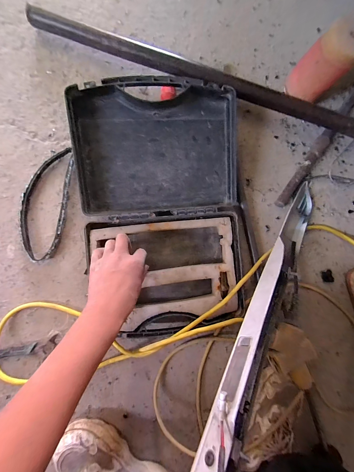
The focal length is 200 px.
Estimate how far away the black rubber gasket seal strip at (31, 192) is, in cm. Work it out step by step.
Edges: (52, 155), (36, 262)
Physical size ≈ 20.6 cm
Size in pixels = √((52 - 36)² + (262 - 155)²) = 108 px
Depth = focal length × physical size / size in pixels = 200 × 20.6 / 108 = 38.1 cm
